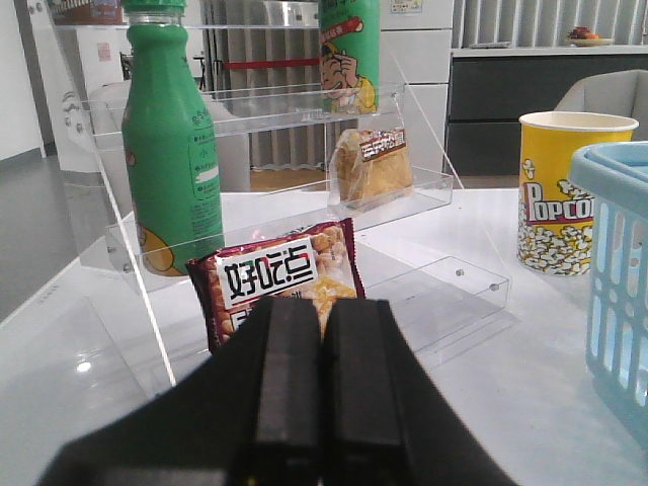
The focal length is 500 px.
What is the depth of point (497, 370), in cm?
43.1
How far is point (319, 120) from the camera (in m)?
0.519
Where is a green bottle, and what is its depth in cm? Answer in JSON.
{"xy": [173, 152], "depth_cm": 35.3}
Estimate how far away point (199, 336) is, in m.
0.490
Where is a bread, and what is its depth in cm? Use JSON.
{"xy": [372, 165], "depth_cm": 48.8}
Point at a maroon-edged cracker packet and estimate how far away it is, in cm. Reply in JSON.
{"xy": [285, 278], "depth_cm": 37.8}
